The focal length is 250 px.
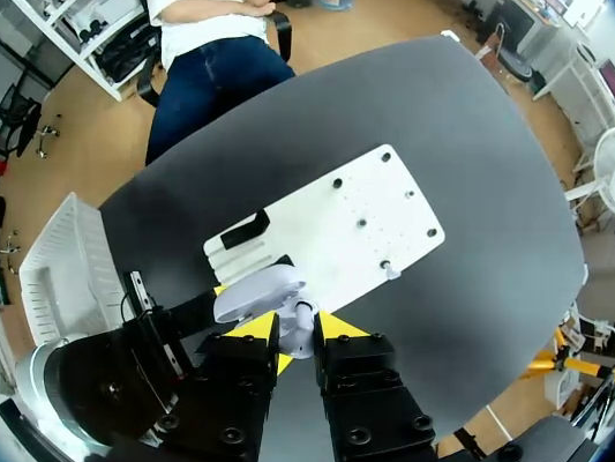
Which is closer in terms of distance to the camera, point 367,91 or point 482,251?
point 482,251

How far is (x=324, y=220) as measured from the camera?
0.311 meters

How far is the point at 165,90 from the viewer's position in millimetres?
621

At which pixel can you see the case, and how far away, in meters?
[255, 295], 0.108 meters

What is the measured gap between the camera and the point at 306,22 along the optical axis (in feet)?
4.196

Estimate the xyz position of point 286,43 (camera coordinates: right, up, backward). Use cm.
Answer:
(-7.5, 69.2, -70.6)

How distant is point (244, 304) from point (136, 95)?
199.1 cm

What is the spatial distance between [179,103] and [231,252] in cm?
62.3

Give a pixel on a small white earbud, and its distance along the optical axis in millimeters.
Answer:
[301, 323], 108 millimeters

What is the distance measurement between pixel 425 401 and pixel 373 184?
0.341m

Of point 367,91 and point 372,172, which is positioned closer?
point 372,172

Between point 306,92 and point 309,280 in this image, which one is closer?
point 309,280

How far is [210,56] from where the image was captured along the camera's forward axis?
587 millimetres

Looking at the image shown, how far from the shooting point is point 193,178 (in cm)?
33.5

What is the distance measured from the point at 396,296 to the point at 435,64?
440mm

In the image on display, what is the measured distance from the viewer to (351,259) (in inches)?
11.95

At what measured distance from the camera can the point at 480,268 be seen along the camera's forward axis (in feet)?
0.981

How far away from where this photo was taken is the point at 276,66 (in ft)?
2.085

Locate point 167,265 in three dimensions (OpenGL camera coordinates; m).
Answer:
(-0.207, -0.051, -0.318)
